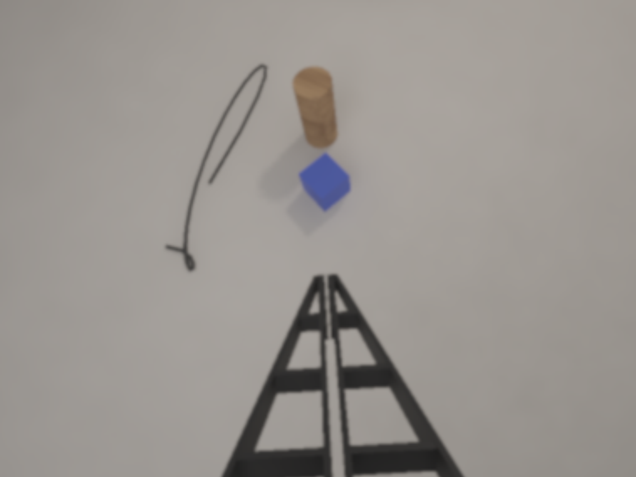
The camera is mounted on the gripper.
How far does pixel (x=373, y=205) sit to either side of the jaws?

Right 5.3 cm.

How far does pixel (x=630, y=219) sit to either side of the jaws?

Right 26.9 cm.

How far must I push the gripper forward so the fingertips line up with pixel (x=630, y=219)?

16.1 cm.

